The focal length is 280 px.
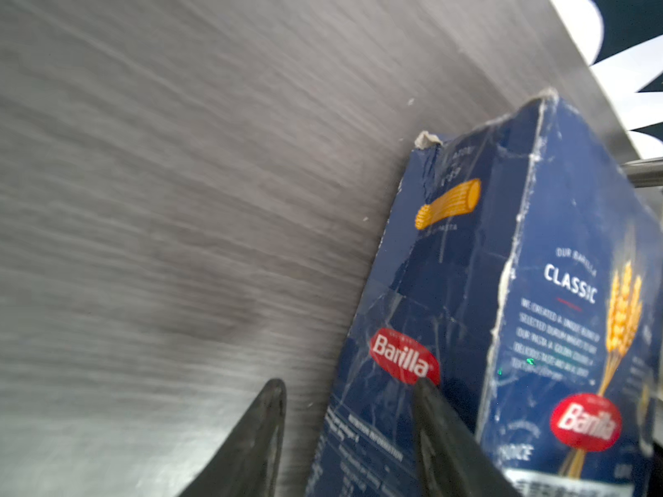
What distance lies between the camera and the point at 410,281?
0.116 metres

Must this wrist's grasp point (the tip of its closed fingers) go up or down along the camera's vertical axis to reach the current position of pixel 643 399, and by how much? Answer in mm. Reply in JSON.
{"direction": "down", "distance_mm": 24}

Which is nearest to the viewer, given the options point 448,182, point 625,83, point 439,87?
point 448,182

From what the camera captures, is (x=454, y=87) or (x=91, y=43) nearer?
(x=91, y=43)

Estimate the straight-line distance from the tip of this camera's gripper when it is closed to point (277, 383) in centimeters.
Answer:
2.3

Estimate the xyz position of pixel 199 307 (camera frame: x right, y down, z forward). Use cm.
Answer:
(-5.0, 2.1, 11.0)

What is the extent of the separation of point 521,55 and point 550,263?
0.613ft

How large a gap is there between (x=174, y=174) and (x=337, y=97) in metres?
0.078

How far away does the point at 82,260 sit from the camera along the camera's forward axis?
3.68 inches

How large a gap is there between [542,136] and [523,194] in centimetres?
2.2

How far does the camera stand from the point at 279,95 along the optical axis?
118 mm

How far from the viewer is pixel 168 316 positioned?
0.345ft

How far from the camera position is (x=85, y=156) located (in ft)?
0.302

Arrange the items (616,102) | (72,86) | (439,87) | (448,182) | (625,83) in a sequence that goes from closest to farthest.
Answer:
(72,86), (448,182), (439,87), (625,83), (616,102)

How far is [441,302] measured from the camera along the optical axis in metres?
0.100

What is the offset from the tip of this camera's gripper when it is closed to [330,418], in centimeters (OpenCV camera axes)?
(-0.5, 2.1, 2.7)

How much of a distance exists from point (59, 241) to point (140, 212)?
0.022m

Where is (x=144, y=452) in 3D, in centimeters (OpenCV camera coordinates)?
(-6.6, 6.7, 10.5)

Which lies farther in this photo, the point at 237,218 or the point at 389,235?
the point at 389,235

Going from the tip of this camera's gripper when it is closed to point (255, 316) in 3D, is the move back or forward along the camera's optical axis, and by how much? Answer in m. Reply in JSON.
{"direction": "forward", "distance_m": 0.023}

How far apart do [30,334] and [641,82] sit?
501mm

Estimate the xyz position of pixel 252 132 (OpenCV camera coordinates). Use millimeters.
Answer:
(-32, -44, 114)

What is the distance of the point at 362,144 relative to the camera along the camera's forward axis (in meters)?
0.138

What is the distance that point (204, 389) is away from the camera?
112mm

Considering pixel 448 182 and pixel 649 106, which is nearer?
pixel 448 182

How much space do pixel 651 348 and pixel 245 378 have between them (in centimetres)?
20.3

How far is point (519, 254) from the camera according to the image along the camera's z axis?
0.085m
